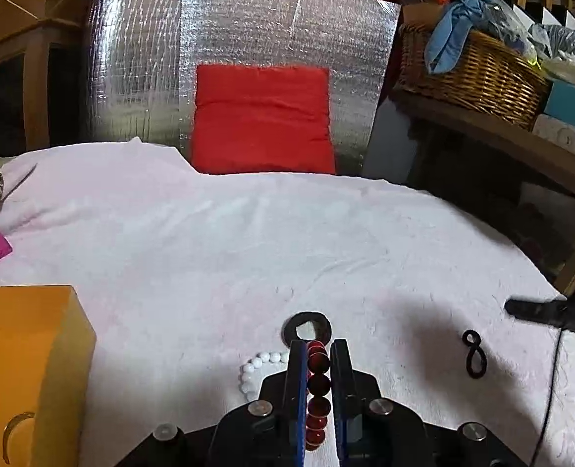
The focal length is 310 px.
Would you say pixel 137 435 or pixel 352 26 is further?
pixel 352 26

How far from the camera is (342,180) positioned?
28.16 inches

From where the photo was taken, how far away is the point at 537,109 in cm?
56.7

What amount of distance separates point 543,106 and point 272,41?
820 millimetres

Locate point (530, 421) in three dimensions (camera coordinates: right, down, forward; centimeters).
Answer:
(23.9, 17.9, 18.4)

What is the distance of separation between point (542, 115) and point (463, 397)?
2.538 ft

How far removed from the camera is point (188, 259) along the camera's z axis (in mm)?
363

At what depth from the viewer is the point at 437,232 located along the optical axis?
0.522m

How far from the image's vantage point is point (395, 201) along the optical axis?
63.7cm

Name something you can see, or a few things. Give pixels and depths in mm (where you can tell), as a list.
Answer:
- red cushion (262,119): 806 mm
- black ring (306,326)
- white bead bracelet (256,368)
- silver foil panel (234,45): 821 mm
- wicker basket (473,74): 578 mm
- red bead bracelet (317,389)

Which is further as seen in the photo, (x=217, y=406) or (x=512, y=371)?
(x=512, y=371)

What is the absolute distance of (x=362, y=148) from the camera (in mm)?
1066

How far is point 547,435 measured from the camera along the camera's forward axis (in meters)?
0.166

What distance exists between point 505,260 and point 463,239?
98 mm

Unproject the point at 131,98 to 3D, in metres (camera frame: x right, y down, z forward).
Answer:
(-0.511, -0.453, 0.837)

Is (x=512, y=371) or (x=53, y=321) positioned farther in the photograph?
(x=512, y=371)

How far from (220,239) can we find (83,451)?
311mm

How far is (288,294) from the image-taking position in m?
0.324
